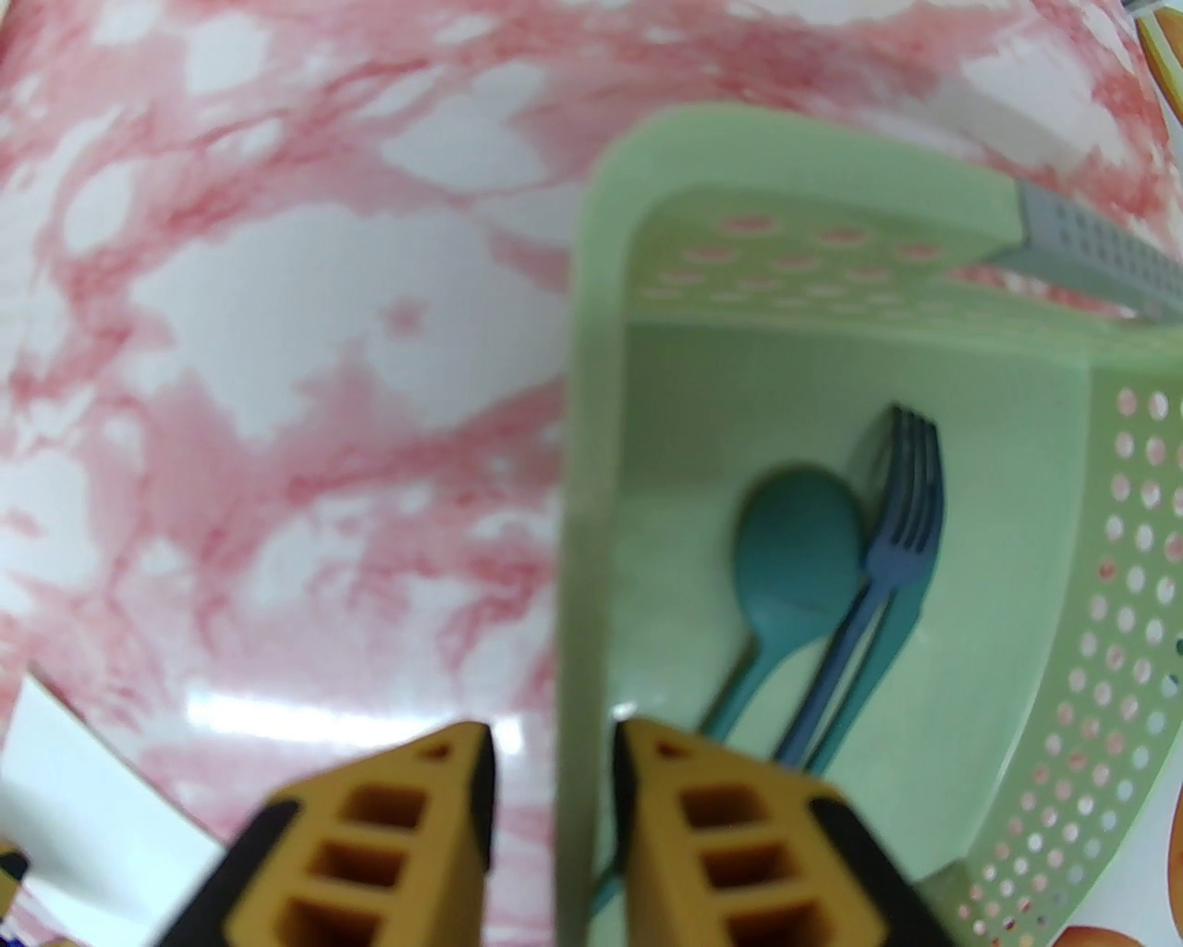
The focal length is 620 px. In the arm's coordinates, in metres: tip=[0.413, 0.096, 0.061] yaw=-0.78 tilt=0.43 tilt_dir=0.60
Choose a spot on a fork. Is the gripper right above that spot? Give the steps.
Fork: pixel (901, 520)
Where the gripper would land: (569, 751)
Offset right in the image: about 0.091 m
Offset up in the image: about 0.026 m
Image right, in the arm's axes = (cos(yaw), sin(yaw)) = (cos(-0.78), sin(-0.78)) = (0.711, -0.703)
Image up, in the arm's axes = (-sin(yaw), cos(yaw)) = (0.703, 0.711)
Move = offset right * image right + offset up * image up = 0.091 * (0.711, -0.703) + 0.026 * (0.703, 0.711) = (0.083, -0.045) m
New position = tip + move = (0.413, 0.096) + (0.083, -0.045) = (0.496, 0.051) m
Distance to move = sqrt(0.083^2 + (-0.045)^2) = 0.094 m
Lined up (within 0.02 m)? 0.094 >= 0.02, so no
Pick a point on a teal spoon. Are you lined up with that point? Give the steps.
Teal spoon: pixel (801, 556)
Where the gripper would land: (569, 751)
Offset right in the image: about 0.060 m
Offset up in the image: about 0.019 m
Image right, in the arm's axes = (cos(yaw), sin(yaw)) = (cos(-0.78), sin(-0.78)) = (0.711, -0.703)
Image up, in the arm's axes = (-sin(yaw), cos(yaw)) = (0.703, 0.711)
Move = offset right * image right + offset up * image up = 0.060 * (0.711, -0.703) + 0.019 * (0.703, 0.711) = (0.056, -0.029) m
New position = tip + move = (0.413, 0.096) + (0.056, -0.029) = (0.469, 0.067) m
Distance to move = sqrt(0.056^2 + (-0.029)^2) = 0.063 m
Lined up (within 0.02 m)? 0.063 >= 0.02, so no
